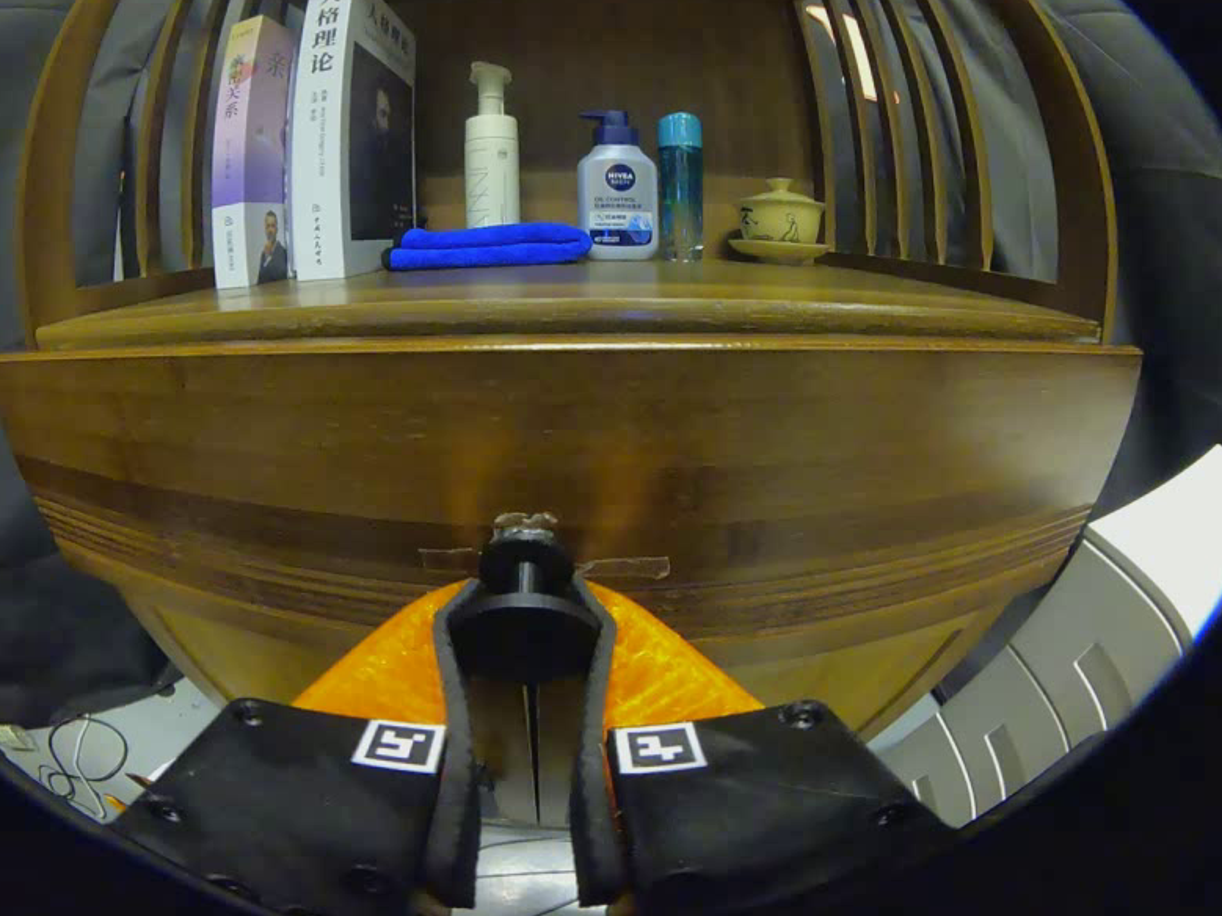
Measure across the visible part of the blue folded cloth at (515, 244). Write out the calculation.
Physical size ≈ 13.5 cm
Opposite edges: (387, 250), (591, 241)
Apparent size = √((591 - 387)² + (250 - 241)²) = 204 px
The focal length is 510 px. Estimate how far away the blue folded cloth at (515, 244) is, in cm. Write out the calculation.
Distance = focal length · physical size / apparent size = 510 · 13.5 / 204 = 33.8 cm
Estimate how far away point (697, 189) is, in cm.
36.5
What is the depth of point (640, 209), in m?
0.359
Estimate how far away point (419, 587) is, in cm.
16.8
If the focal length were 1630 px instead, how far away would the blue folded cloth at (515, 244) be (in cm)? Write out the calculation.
Distance = focal length · physical size / apparent size = 1630 · 13.5 / 204 = 107.9 cm
